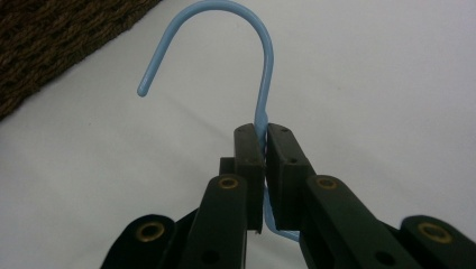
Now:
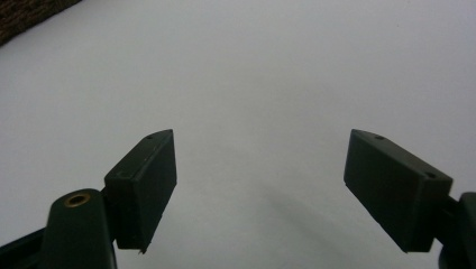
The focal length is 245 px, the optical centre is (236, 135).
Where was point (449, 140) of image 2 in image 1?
out of view
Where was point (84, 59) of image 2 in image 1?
[126, 152]
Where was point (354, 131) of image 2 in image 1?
on the gripper
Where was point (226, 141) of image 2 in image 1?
out of view
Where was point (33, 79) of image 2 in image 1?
[61, 177]
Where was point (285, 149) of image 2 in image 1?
out of view
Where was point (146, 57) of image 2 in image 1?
[209, 160]
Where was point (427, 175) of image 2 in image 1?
on the gripper
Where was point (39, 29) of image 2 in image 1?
[58, 90]
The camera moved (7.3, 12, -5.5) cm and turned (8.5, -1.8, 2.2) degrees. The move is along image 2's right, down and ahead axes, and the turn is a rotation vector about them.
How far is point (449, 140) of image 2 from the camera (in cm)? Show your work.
Same point in image 1: out of view, so can't triangulate
Depth by eye ~ 15.6 cm
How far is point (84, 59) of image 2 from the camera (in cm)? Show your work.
Same point in image 1: (126, 152)
Lens distortion: small
With the camera's turn undone = (126, 152) rotated by (-8.5, 1.8, -2.2) degrees = (134, 193)
Disparity in y = 193 - 59 = 134 px
Pixels from centre = 193 - 135 = 58 px
Depth = (focal length * move down - pixels from centre * move ahead) / disparity = (245 * 12 - 58 * (-5.5)) / 134 = (2940 - (-319)) / 134 = 3259 / 134 = 24.3 cm
